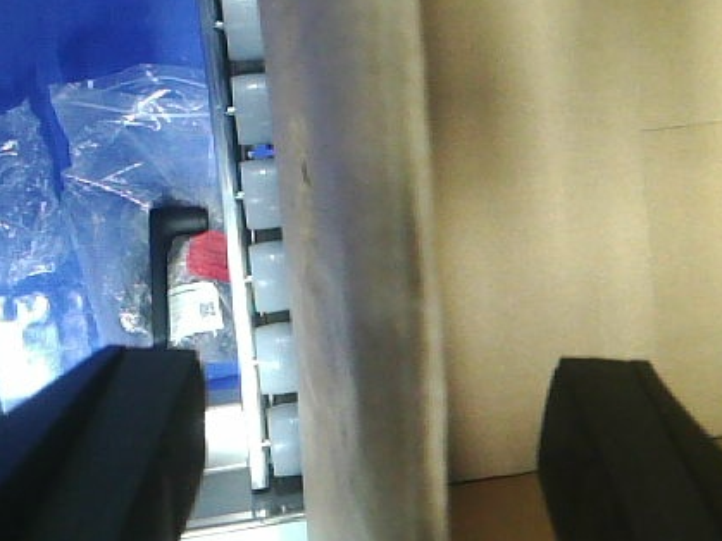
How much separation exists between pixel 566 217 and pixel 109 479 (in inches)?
10.06

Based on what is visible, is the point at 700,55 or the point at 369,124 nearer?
the point at 369,124

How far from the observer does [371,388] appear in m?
0.083

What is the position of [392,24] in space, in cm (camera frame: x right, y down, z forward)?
(0.3, -2.1, 7.3)

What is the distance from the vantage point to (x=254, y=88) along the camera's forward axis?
1.128ft

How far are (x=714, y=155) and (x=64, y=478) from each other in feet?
0.968

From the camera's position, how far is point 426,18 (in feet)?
0.994

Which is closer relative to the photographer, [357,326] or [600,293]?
[357,326]

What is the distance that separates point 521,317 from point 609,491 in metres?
0.231

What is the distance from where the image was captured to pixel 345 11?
0.248ft

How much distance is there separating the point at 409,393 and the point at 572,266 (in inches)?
9.96

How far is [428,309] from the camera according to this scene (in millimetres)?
78

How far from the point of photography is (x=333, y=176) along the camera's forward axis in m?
0.087

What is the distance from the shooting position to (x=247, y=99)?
342mm

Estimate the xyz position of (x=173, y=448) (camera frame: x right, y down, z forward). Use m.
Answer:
(-0.022, 0.021, 0.101)

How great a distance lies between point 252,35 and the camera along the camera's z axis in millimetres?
339

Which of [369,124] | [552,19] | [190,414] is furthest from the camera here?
[552,19]

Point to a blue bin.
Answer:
(56,62)
